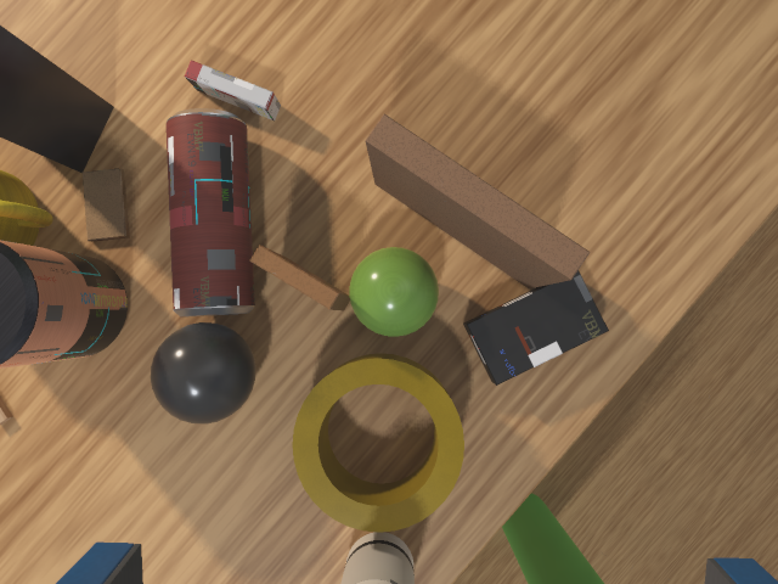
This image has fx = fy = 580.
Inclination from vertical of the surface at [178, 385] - 78°
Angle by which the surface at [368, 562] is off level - 90°
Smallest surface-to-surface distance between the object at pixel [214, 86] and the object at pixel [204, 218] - 1.3cm
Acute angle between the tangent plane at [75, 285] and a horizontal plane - 90°
